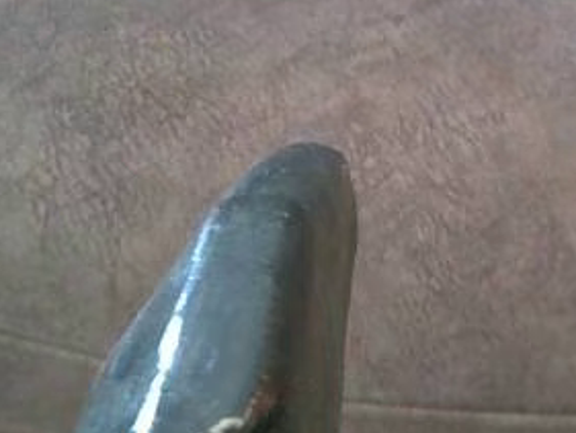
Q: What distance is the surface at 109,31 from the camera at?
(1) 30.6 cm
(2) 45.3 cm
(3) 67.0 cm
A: 1
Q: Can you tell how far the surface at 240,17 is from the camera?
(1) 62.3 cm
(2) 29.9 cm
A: 2
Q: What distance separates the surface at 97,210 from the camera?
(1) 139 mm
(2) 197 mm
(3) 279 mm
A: 3
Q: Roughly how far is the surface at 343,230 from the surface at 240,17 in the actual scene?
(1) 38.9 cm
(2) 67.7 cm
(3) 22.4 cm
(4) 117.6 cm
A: 3
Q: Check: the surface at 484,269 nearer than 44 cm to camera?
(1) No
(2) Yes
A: 2
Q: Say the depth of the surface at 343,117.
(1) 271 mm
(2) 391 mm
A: 1
